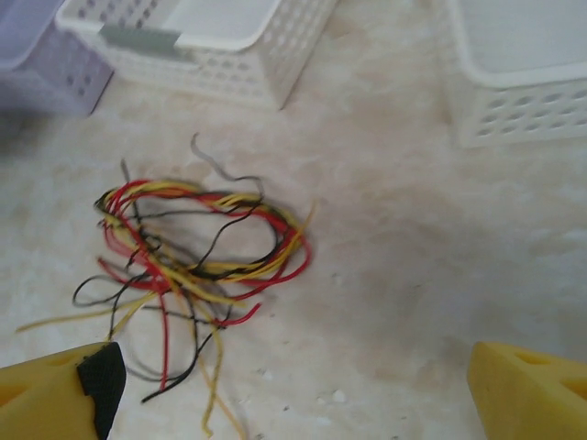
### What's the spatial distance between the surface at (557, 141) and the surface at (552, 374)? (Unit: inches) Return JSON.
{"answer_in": 9.5}

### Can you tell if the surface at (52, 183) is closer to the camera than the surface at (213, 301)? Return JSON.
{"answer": false}

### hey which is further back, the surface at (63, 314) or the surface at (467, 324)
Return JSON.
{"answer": "surface at (63, 314)"}

